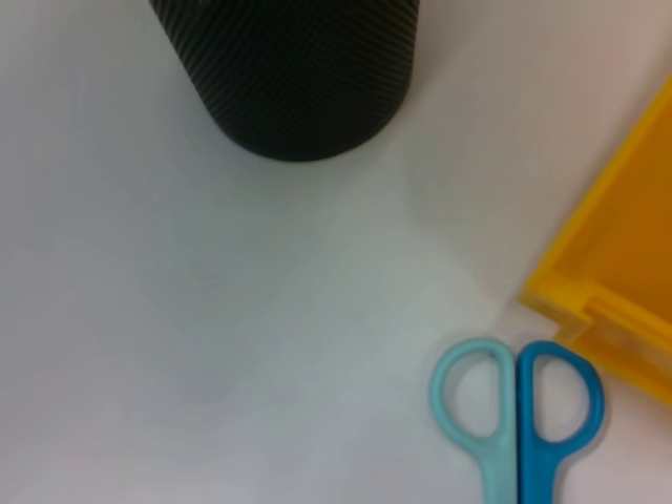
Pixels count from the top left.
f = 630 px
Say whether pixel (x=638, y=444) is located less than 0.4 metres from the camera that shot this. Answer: Yes.
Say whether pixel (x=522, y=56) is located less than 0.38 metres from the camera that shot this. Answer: Yes.
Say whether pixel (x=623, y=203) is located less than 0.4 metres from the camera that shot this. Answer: Yes.
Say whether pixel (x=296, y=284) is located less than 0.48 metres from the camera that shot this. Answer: Yes.
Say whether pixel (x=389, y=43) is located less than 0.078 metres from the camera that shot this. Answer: No.
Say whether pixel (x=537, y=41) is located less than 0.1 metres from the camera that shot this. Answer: No.
